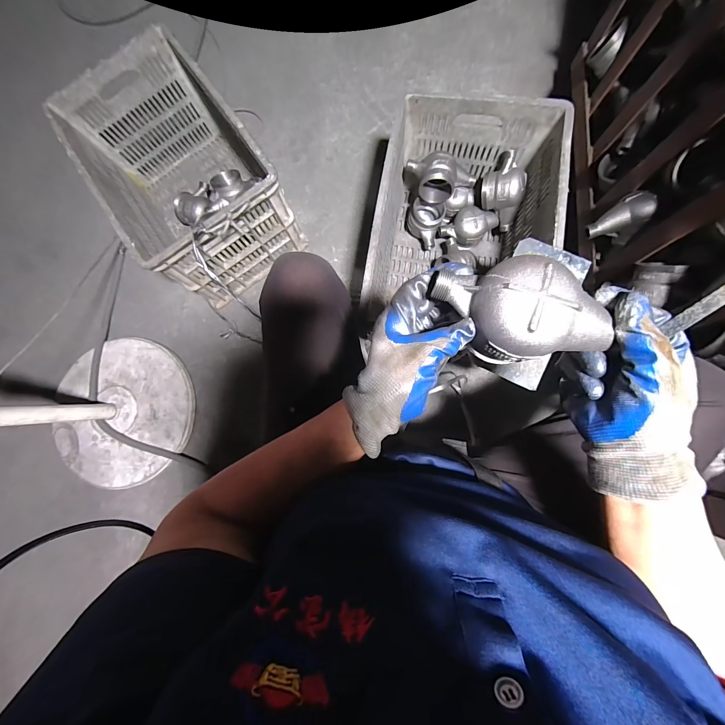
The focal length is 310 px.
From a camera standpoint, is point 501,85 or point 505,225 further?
point 501,85

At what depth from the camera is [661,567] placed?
23.4 cm

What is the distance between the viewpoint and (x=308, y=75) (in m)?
0.898

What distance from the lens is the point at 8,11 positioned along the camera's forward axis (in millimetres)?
1150

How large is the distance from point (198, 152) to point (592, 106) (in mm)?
978

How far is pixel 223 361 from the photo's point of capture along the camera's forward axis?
81.7cm

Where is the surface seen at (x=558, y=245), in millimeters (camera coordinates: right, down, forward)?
(332, -198, 530)

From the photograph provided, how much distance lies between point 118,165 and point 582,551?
1143 mm

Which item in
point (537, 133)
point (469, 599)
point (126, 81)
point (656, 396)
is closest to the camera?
point (469, 599)

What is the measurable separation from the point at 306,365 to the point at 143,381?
0.637 metres

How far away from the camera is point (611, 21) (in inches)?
24.40

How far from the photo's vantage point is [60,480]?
82.8 cm

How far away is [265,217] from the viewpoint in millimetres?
669

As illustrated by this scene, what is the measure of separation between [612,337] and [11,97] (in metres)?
2.084

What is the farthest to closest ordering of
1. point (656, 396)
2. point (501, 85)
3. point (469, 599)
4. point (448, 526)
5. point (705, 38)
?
point (501, 85) > point (705, 38) > point (656, 396) > point (448, 526) > point (469, 599)

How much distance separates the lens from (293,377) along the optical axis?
370mm

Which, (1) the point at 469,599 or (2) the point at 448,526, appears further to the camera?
(2) the point at 448,526

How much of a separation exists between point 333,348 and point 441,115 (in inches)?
21.80

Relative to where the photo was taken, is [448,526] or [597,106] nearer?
[448,526]

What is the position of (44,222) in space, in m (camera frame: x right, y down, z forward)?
(-0.925, -0.409, 0.911)

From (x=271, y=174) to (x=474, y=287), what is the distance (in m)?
0.513

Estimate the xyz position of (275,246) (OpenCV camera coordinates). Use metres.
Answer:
(-0.213, -0.284, 0.767)

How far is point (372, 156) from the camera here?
2.799 feet
